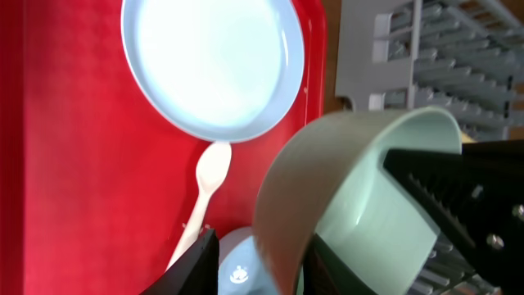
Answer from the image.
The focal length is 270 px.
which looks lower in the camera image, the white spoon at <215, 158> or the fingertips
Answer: In the camera image, the fingertips appear lower than the white spoon at <215, 158>.
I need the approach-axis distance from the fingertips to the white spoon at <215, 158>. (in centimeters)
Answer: 16.0 cm more.
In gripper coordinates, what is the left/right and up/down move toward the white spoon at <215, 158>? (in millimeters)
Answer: It's 45 mm to the left and 52 mm down in the gripper's frame.
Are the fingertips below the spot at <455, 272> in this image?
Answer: No.
